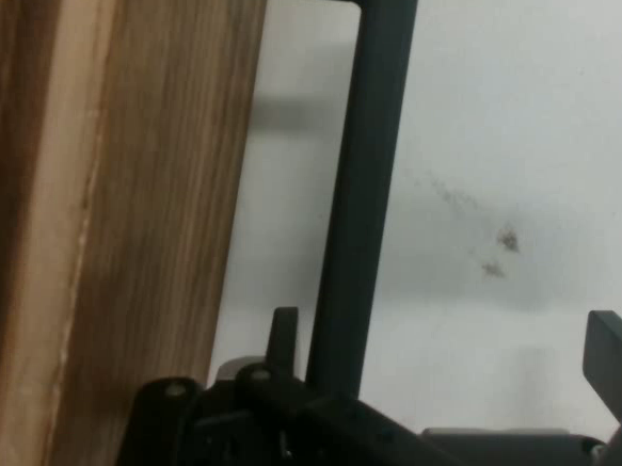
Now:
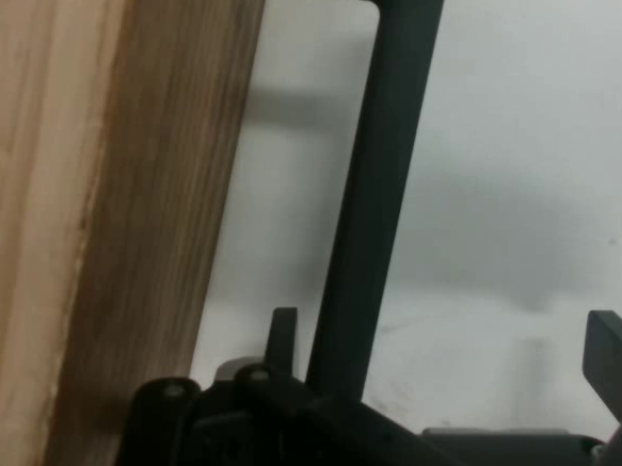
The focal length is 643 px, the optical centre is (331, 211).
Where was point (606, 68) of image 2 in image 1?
out of view
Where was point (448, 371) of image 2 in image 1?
out of view
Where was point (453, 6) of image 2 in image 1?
out of view
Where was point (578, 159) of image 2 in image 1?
out of view
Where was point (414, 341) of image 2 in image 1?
out of view
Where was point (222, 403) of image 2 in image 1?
on the gripper
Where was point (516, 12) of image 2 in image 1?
out of view
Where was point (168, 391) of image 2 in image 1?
on the gripper
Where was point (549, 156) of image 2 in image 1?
out of view
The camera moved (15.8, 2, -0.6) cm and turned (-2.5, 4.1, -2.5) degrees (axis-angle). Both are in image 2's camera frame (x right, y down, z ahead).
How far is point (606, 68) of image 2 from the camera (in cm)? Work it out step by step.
Same point in image 1: out of view, so can't triangulate
Estimated depth: about 23.2 cm
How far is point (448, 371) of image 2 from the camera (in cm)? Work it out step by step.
Same point in image 1: out of view, so can't triangulate
Estimated depth: about 23.5 cm
